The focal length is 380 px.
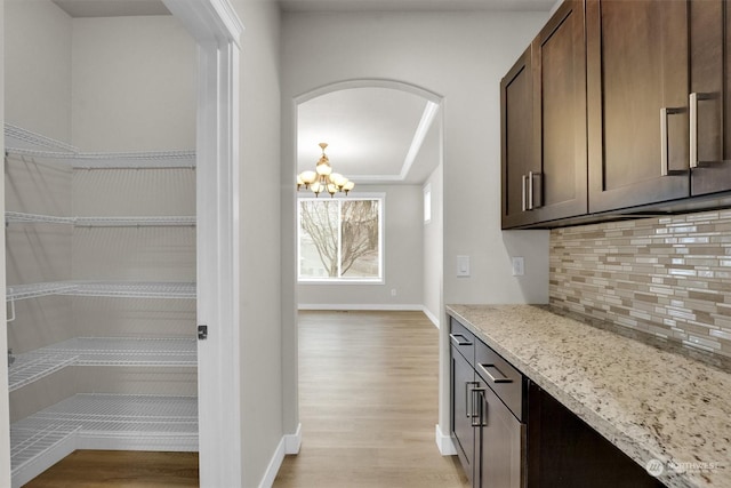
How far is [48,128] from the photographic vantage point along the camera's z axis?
2.22m

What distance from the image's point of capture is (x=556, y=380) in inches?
40.6

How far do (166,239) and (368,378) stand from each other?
2171mm

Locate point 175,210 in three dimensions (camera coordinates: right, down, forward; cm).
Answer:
(-119, -21, 237)

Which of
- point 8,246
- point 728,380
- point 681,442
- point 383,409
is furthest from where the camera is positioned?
point 383,409

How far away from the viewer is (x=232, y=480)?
1472 millimetres

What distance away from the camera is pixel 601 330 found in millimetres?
1575

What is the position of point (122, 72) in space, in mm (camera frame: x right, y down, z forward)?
(-1529, -1079, 2375)

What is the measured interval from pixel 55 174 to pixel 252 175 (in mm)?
1434

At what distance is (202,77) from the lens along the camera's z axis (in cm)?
145

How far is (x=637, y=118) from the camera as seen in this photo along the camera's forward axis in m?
1.12

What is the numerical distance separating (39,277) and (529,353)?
8.54 feet

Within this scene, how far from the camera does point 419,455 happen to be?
225cm

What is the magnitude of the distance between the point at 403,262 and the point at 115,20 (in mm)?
5998

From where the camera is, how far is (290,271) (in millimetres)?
2312

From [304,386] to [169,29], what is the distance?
2.88 metres

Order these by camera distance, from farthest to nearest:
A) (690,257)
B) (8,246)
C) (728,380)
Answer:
(8,246) > (690,257) > (728,380)

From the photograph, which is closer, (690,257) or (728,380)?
(728,380)

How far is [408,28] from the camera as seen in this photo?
2264mm

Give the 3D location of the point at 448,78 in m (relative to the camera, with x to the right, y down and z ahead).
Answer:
(0.49, -0.99, 2.25)

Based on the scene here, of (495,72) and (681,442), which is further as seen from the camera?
(495,72)

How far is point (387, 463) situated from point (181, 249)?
1.78 meters

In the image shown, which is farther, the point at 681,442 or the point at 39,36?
the point at 39,36
